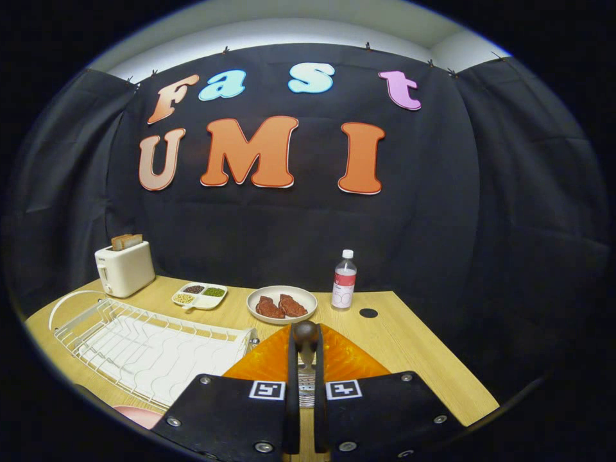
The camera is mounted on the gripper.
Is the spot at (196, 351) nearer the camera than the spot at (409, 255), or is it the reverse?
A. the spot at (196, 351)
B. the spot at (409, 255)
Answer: A
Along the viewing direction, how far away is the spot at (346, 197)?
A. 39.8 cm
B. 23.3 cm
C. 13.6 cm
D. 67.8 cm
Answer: D
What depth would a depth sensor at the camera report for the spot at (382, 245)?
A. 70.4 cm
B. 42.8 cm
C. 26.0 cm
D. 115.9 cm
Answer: A
